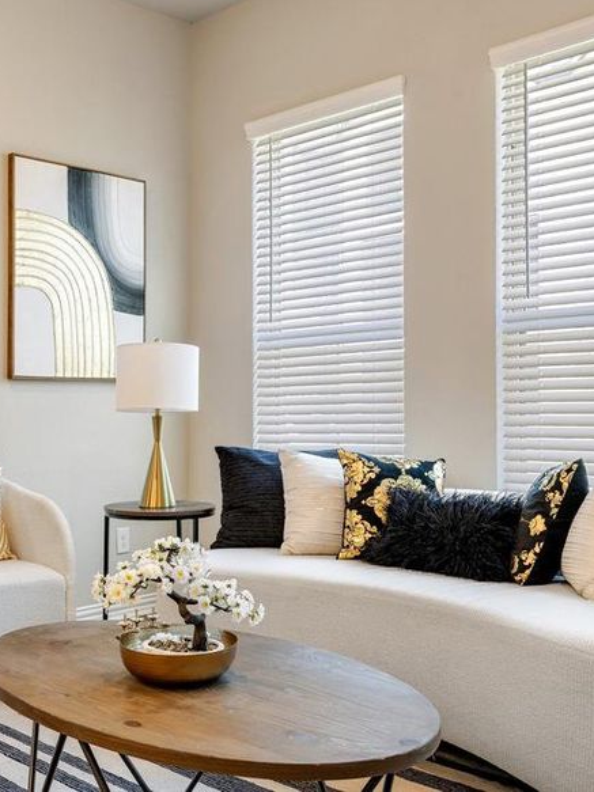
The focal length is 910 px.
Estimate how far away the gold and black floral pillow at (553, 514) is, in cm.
275.4
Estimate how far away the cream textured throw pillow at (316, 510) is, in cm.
339.5
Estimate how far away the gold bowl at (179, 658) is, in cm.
189.6
